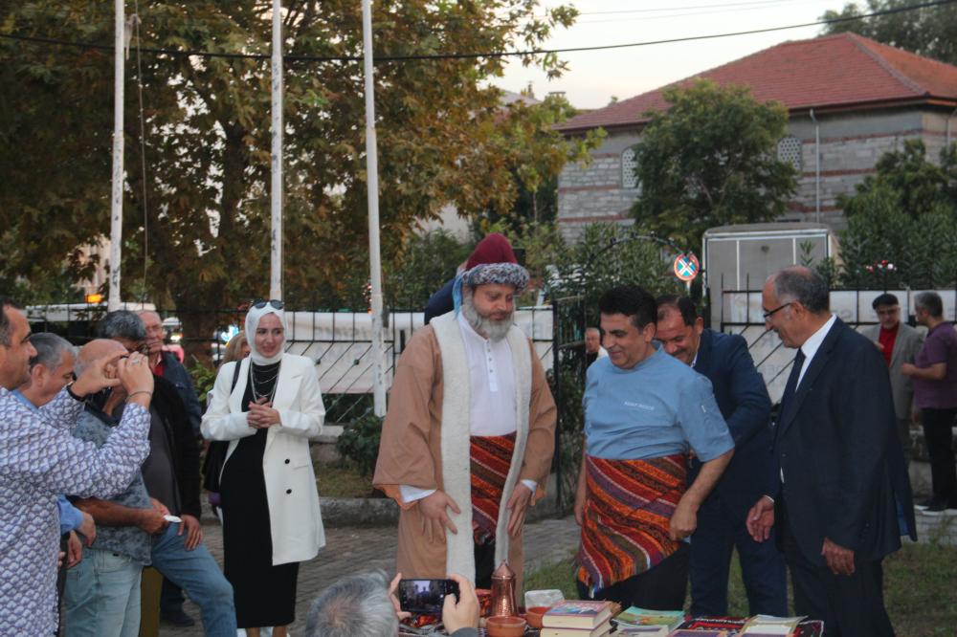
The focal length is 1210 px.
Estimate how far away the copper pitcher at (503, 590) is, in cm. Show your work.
Endpoints: (503, 564), (503, 617)
True size ≈ 17.8 cm
Size in pixels = 617 - 564 = 53 px
Depth = focal length × true size / size in pixels = 1210 × 17.8 / 53 = 406.4 cm
